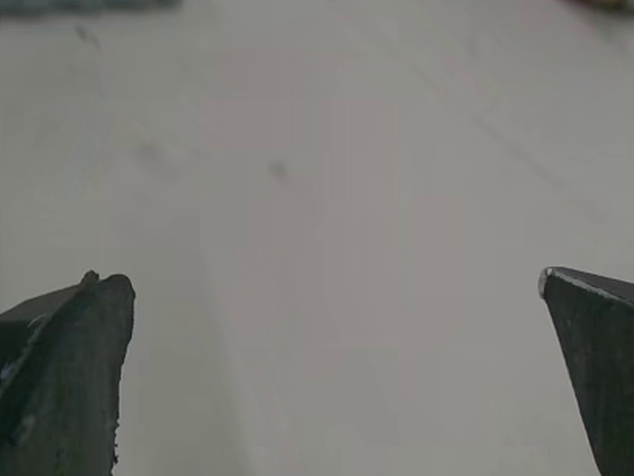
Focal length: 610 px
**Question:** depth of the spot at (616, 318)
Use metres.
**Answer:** 0.081 metres

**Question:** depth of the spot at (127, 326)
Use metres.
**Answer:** 0.102 metres

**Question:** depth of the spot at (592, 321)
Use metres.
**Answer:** 0.087 metres

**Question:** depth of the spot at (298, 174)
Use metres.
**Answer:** 0.238 metres

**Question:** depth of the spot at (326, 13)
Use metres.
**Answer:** 0.341 metres

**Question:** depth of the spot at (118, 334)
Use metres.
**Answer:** 0.096 metres

